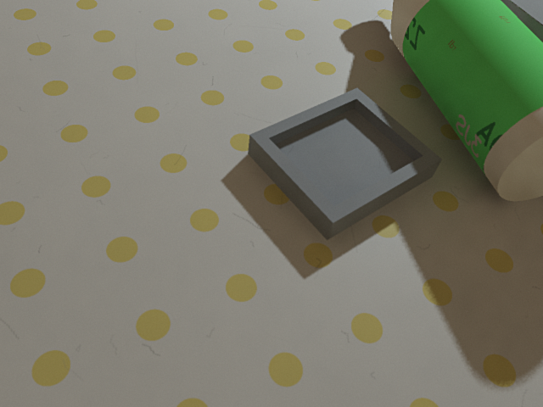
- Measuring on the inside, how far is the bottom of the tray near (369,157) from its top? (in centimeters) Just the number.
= 0.8
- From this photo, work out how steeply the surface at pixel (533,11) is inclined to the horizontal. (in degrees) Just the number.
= 1
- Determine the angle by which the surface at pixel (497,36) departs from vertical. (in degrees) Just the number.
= 70
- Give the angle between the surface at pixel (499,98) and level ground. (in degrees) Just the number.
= 55
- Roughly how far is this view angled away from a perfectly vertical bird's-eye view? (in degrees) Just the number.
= 38
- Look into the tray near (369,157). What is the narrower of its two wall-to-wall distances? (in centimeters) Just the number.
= 5.8
